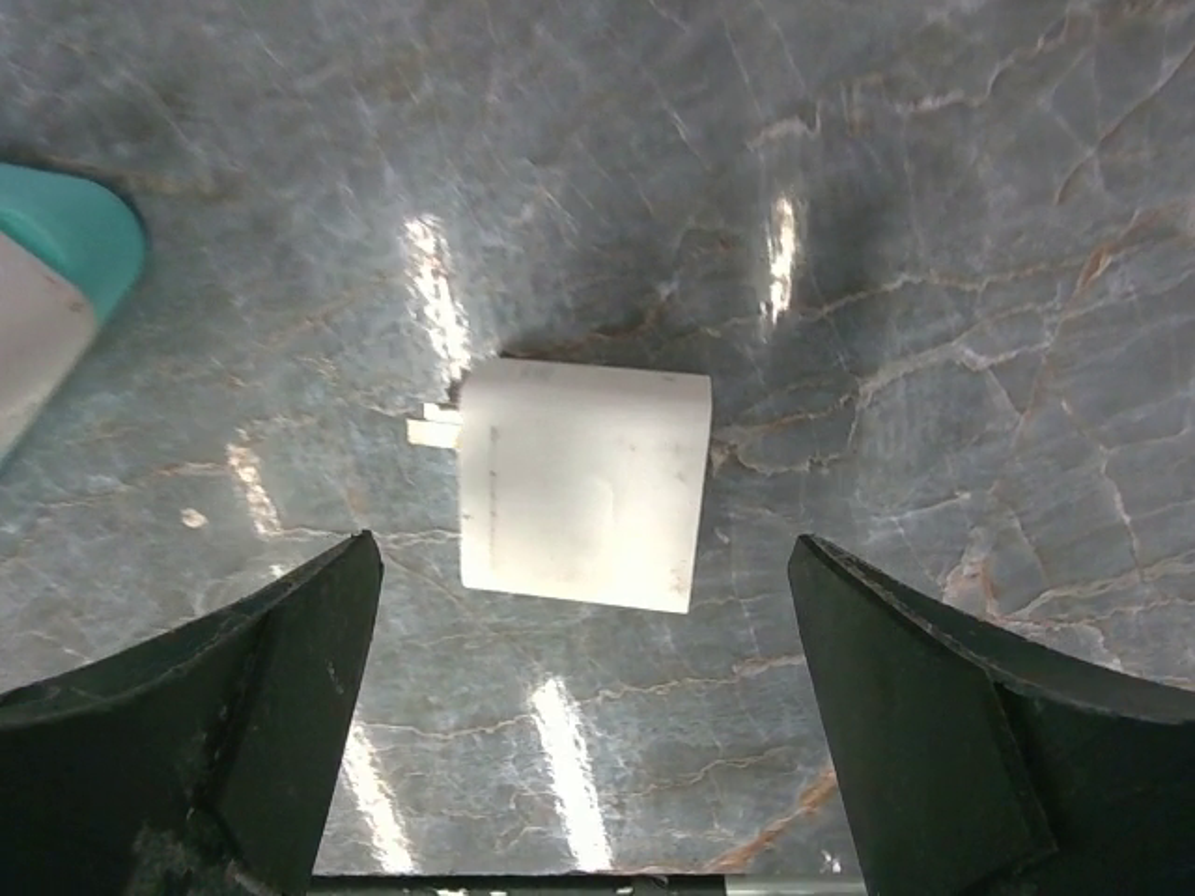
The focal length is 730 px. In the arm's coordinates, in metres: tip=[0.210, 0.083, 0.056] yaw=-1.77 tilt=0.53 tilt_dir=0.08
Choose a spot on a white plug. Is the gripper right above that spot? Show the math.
White plug: at (583, 482)
Spot straight below the gripper: (597, 514)
Error right in the picture ~ -0.004 m
Error up in the picture ~ 0.007 m
Picture right, in the arm's axes = (cos(yaw), sin(yaw)) = (cos(-1.77), sin(-1.77)) = (-0.198, -0.980)
Picture up, in the arm's axes = (-sin(yaw), cos(yaw)) = (0.980, -0.198)
Move = error right * picture right + error up * picture up = -0.004 * (-0.198, -0.980) + 0.007 * (0.980, -0.198) = (0.008, 0.003) m
New position = tip + move = (0.210, 0.083) + (0.008, 0.003) = (0.218, 0.086) m
Distance to move = sqrt(0.008**2 + 0.003**2) = 0.009 m
Lined up (within 0.02 m)? 0.009 < 0.02, so yes
